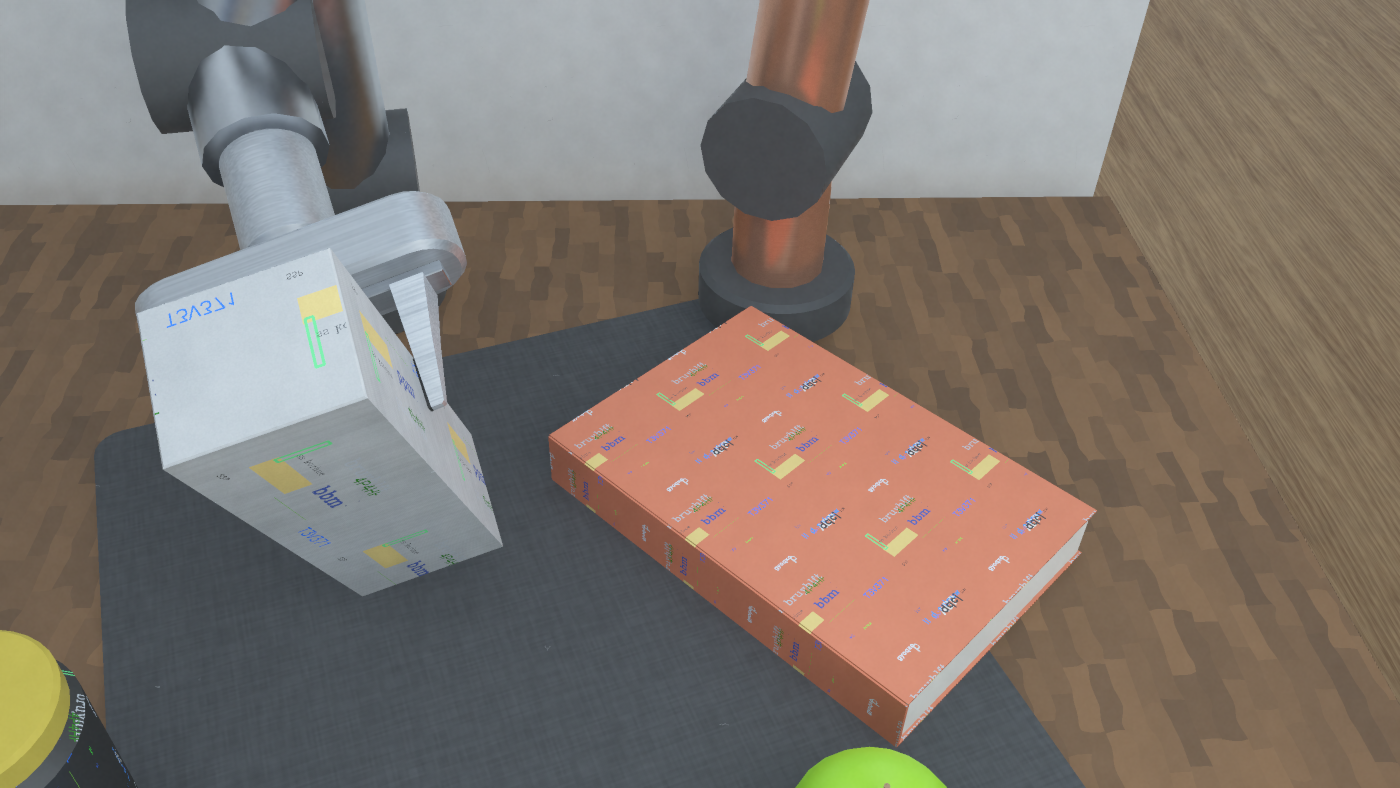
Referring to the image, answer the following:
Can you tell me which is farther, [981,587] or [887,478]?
[887,478]

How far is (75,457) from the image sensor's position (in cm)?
69.1

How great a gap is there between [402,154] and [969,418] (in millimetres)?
383

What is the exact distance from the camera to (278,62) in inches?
22.60

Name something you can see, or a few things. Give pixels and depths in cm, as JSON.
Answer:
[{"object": "box", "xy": [314, 425], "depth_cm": 41.7}]

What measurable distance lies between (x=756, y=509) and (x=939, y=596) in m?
0.104

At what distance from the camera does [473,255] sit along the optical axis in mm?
850

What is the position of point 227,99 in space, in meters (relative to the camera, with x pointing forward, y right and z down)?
(0.556, -0.222, -0.138)

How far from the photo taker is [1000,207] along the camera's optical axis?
0.915 m

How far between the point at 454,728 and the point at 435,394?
0.538 feet

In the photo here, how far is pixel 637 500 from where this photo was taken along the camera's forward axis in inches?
24.64

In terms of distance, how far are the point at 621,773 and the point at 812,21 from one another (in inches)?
15.79

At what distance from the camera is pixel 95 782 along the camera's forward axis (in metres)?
0.471

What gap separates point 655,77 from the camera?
90.0 cm

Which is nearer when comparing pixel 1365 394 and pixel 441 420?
pixel 441 420

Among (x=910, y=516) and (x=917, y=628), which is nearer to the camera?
(x=917, y=628)

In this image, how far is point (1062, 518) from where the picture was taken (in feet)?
2.048

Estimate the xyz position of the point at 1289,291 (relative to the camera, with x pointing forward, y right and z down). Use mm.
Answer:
(2188, 1088, -189)
